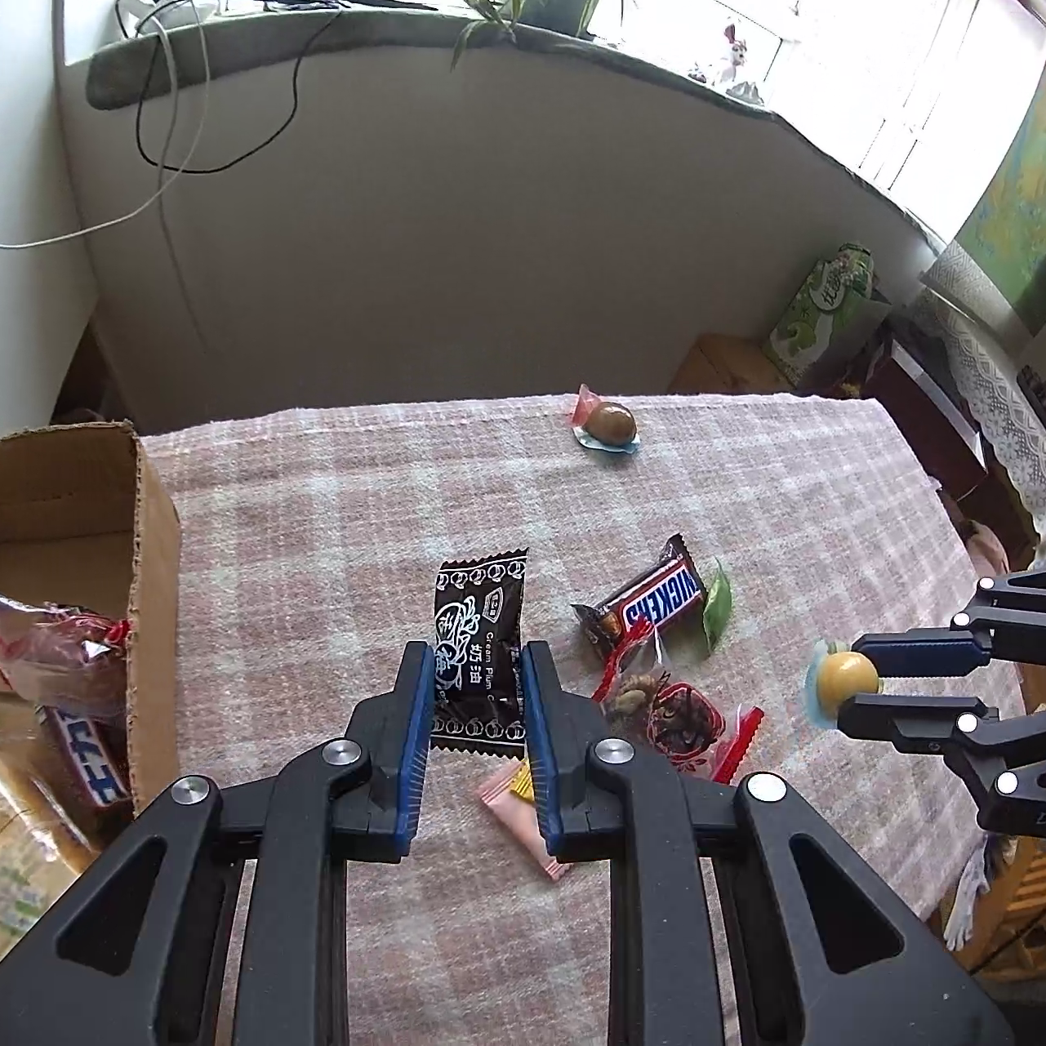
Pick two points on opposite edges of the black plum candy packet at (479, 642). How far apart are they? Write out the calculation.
Physical size ≈ 4.9 cm
Edges: (478, 751), (480, 557)
Size in the image = √((480 - 478)² + (751 - 557)²) = 194 px
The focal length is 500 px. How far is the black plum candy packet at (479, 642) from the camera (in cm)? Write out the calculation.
Distance from the camera = focal length · physical size / size in the image = 500 · 4.9 / 194 = 12.6 cm
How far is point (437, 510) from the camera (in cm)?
23.3
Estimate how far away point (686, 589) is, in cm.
21.4
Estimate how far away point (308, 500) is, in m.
0.220
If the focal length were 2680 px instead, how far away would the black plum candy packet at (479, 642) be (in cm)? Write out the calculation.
Distance from the camera = focal length · physical size / size in the image = 2680 · 4.9 / 194 = 67.7 cm
